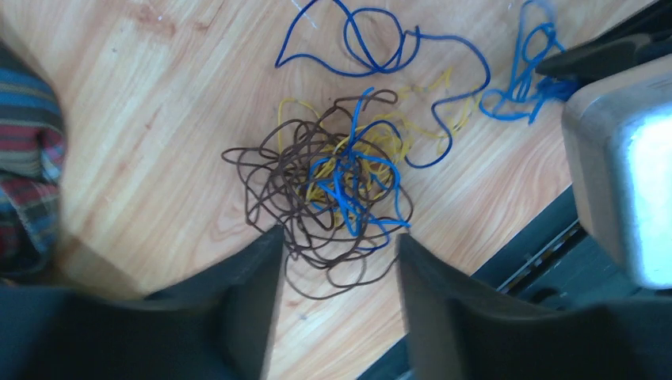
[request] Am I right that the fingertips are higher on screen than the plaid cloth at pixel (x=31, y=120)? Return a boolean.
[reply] False.
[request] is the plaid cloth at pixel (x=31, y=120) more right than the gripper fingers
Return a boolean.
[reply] False
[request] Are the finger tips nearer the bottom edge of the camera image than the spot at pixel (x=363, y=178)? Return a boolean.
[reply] True.
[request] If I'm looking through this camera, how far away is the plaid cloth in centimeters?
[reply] 21 cm.
